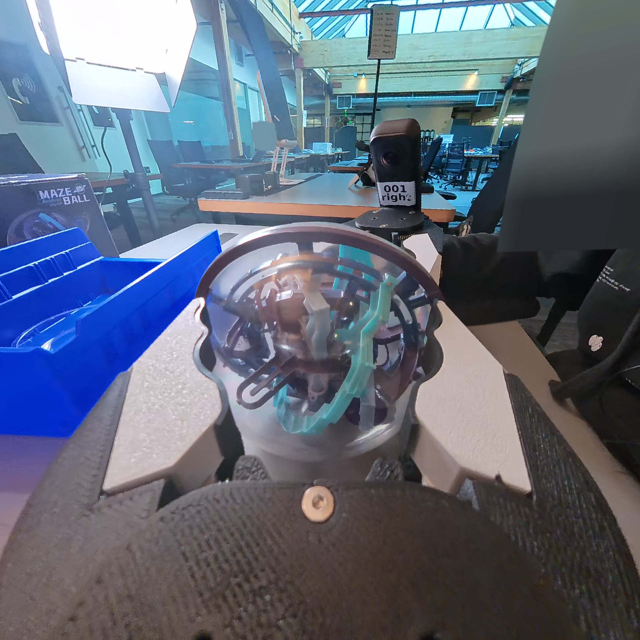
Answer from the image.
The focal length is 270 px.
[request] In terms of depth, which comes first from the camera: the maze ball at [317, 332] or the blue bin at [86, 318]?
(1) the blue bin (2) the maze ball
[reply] (2) the maze ball
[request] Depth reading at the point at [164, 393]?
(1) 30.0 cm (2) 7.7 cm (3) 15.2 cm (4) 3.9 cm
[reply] (2) 7.7 cm
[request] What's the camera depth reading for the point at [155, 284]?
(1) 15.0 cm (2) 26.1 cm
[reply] (2) 26.1 cm
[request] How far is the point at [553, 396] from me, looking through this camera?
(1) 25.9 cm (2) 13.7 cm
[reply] (1) 25.9 cm
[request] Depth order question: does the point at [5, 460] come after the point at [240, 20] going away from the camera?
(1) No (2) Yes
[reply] (1) No
